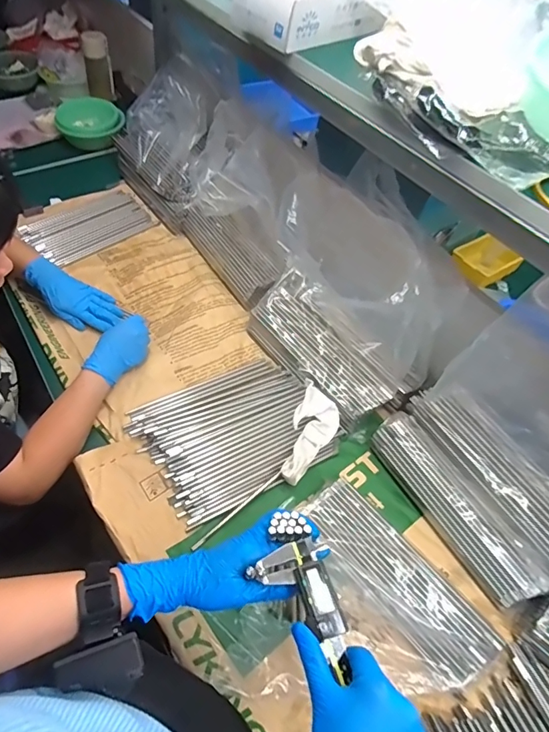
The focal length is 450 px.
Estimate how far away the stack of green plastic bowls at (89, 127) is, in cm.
124.8
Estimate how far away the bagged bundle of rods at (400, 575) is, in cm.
62.1
